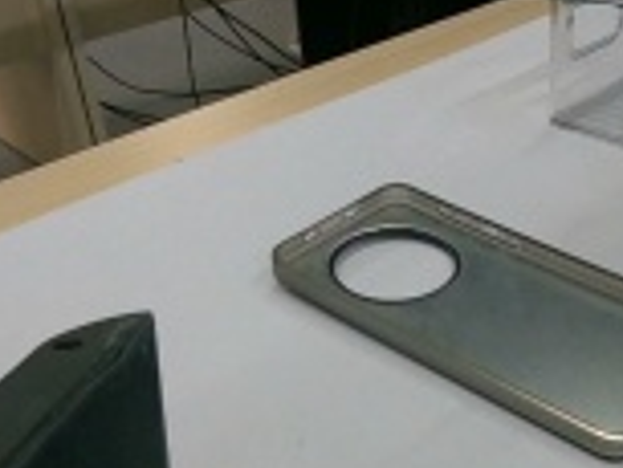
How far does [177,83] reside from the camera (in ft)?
7.35

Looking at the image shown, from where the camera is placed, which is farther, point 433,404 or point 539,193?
point 539,193

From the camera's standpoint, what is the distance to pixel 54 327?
1.152 feet

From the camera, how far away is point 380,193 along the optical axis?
41.3cm

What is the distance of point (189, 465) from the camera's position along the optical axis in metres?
0.28

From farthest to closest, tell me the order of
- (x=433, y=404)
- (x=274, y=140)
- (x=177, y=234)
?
(x=274, y=140)
(x=177, y=234)
(x=433, y=404)

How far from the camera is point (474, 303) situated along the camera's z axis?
336 millimetres

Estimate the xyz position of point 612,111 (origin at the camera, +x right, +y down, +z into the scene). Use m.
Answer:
(0.156, -0.063, 0.446)

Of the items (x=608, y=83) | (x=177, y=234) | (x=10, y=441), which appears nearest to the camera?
(x=10, y=441)

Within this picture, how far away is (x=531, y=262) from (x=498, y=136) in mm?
131

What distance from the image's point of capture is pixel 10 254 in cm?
40.4

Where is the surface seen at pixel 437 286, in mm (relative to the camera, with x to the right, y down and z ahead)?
(51, 21, 348)

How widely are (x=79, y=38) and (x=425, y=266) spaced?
1541 millimetres

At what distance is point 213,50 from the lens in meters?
2.18

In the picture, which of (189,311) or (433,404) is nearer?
(433,404)

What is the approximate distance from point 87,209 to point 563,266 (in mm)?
223

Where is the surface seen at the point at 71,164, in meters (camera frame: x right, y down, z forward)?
(-0.132, -0.038, 0.521)

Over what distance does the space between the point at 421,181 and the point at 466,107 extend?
95 millimetres

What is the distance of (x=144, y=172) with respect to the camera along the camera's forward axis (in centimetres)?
50.2

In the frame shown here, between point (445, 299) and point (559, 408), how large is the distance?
7.4 centimetres

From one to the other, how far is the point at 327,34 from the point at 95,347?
169.9 cm

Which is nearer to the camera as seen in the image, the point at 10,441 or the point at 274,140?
the point at 10,441

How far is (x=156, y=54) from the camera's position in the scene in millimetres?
2211
